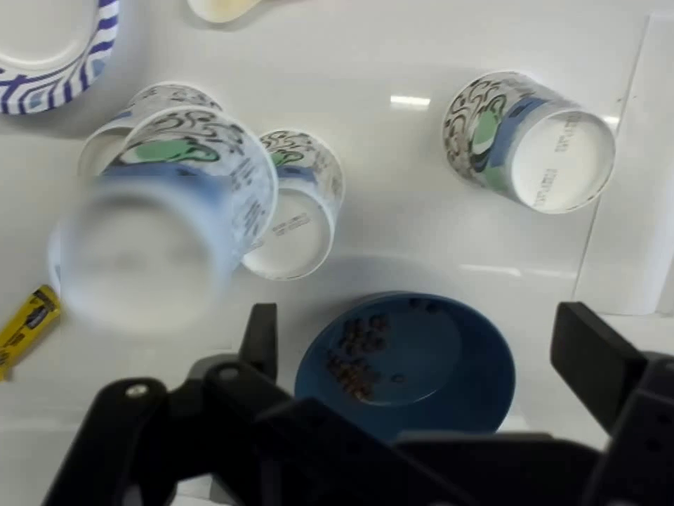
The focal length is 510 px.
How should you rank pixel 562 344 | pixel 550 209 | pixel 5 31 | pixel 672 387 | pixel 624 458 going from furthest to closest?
pixel 5 31
pixel 550 209
pixel 562 344
pixel 672 387
pixel 624 458

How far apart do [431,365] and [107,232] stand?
0.369 m

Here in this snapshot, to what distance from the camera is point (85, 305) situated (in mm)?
180

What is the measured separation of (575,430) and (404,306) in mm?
232

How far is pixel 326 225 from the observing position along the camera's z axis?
0.302 metres

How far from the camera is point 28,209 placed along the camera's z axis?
15.91 inches

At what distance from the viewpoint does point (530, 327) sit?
0.471 metres

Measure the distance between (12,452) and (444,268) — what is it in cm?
45.1

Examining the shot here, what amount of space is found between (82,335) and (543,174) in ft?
1.290

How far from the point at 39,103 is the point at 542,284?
415 mm

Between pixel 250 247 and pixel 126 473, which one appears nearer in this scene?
pixel 126 473

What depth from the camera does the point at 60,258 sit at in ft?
0.567

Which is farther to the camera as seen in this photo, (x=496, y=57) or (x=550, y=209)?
(x=496, y=57)

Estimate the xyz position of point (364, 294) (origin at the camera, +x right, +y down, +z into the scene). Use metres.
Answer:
(0.024, 0.036, 0.452)

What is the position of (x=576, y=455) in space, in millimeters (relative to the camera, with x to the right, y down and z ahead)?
(43, 36, 93)

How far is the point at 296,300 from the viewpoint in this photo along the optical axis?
0.450 metres

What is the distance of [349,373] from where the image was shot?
0.477m

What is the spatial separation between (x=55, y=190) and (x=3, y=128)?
0.056m

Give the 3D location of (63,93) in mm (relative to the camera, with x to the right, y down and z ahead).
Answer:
(-182, -106, 339)

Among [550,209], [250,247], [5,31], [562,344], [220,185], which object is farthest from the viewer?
[5,31]

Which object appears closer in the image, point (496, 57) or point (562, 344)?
point (562, 344)

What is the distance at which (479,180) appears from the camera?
35.3 cm

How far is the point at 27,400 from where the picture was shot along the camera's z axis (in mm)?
472
